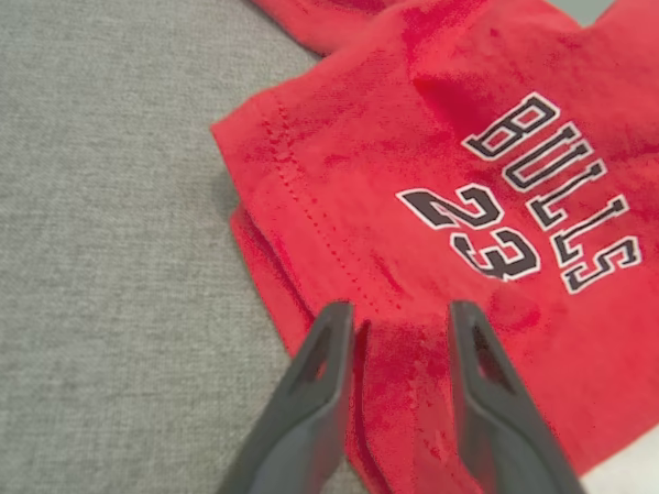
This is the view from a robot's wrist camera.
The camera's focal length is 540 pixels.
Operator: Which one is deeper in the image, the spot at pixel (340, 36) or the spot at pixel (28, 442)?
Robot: spot at pixel (340, 36)
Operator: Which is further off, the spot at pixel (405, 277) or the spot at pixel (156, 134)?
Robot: spot at pixel (156, 134)
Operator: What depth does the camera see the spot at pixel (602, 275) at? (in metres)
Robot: 0.129
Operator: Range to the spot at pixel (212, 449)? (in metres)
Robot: 0.099
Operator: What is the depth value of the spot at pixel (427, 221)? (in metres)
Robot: 0.134
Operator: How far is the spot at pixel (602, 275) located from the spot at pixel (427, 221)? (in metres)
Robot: 0.046
